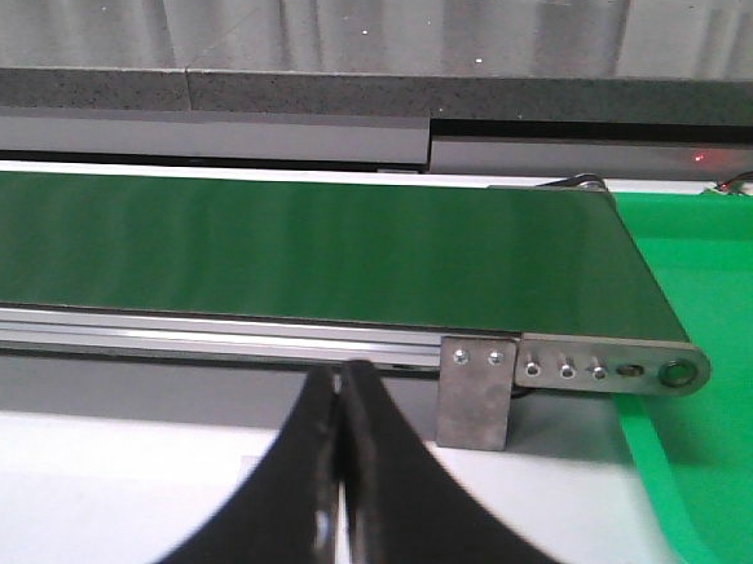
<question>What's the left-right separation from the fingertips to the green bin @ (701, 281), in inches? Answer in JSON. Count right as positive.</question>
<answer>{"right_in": 9.8}</answer>
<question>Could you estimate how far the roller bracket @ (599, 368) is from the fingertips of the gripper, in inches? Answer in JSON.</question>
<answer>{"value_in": 7.8}</answer>
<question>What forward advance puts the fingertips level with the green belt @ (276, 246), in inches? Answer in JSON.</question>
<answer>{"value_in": 9.2}</answer>
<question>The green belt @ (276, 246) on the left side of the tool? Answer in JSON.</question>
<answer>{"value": true}</answer>
